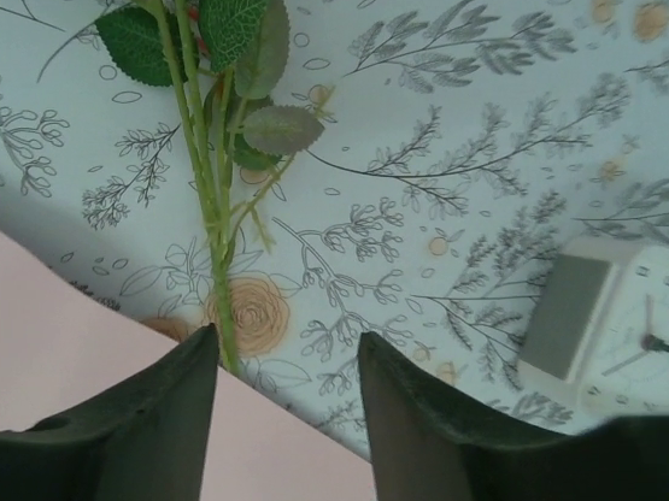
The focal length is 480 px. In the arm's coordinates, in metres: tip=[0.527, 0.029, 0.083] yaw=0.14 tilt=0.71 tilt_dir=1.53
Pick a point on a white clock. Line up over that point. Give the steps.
White clock: pixel (610, 335)
Going straight down, the gripper lands at: (266, 294)
Offset right in the image ≈ 0.150 m
Offset up in the image ≈ -0.016 m
Image right, in the arm's axes = (cos(yaw), sin(yaw)) = (cos(0.14), sin(0.14)) = (0.990, 0.140)
Image up, in the arm's axes = (-sin(yaw), cos(yaw)) = (-0.140, 0.990)
Move = offset right × image right + offset up × image up = 0.150 × (0.990, 0.140) + (-0.016) × (-0.140, 0.990) = (0.151, 0.005) m
Target = tip + move = (0.527, 0.029) + (0.151, 0.005) = (0.678, 0.034) m
Length of the move = √(0.151² + 0.005²) = 0.151 m
Lined up to begin with (within 0.02 m)? 0.151 ≥ 0.02, so no
